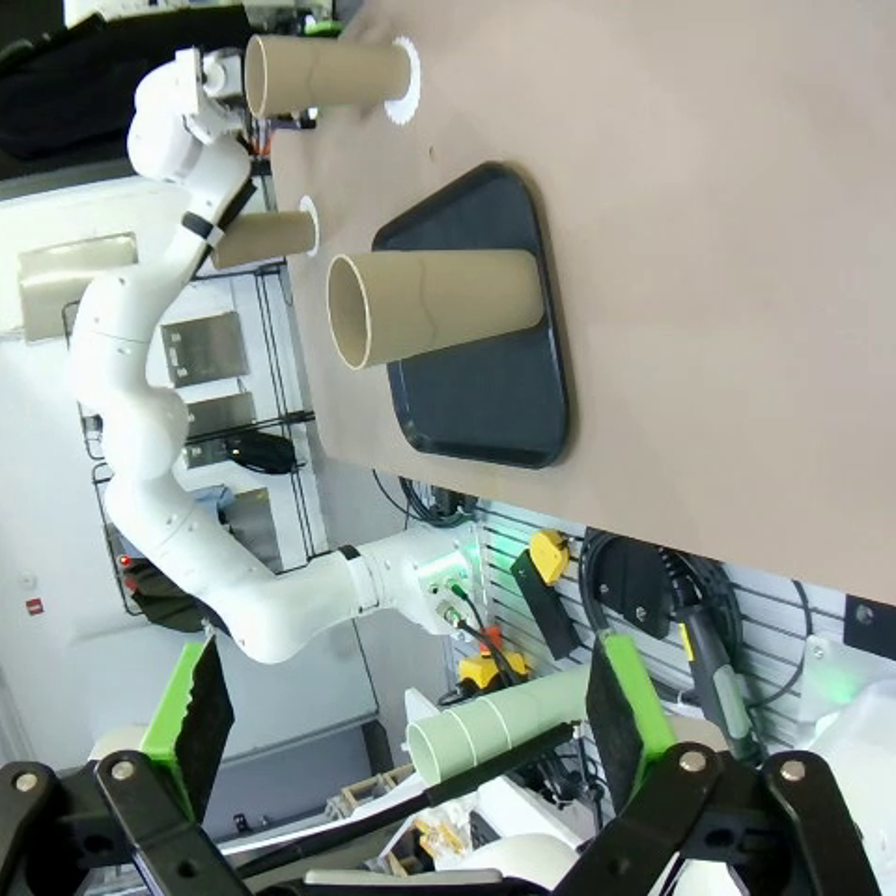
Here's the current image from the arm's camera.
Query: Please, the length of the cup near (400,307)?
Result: 0.169 m
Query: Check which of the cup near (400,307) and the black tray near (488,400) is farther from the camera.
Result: the black tray
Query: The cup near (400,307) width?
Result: 0.072 m
